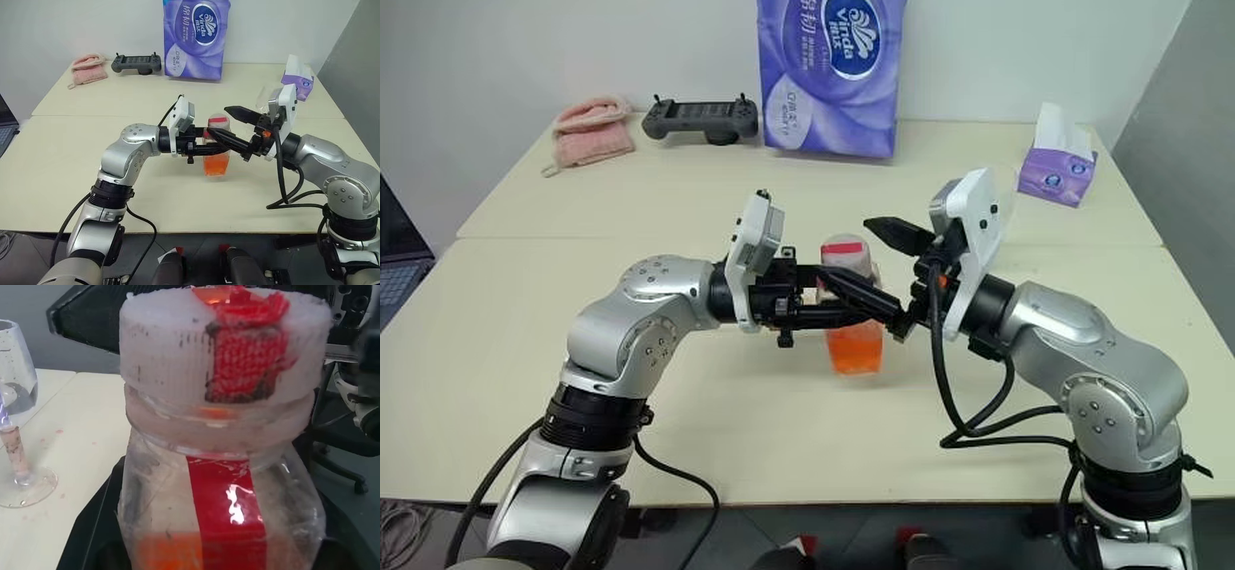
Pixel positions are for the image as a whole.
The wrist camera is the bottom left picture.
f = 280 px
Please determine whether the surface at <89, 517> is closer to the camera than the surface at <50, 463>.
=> yes
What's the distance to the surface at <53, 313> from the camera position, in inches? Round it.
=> 3
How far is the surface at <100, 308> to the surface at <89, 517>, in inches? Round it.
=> 2
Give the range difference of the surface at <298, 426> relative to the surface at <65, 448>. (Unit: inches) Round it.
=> -12
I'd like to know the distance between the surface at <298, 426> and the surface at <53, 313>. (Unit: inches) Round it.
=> 3
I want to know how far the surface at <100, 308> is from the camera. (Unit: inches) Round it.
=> 3
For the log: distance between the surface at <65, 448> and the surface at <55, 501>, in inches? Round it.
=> 4
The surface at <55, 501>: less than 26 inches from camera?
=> yes
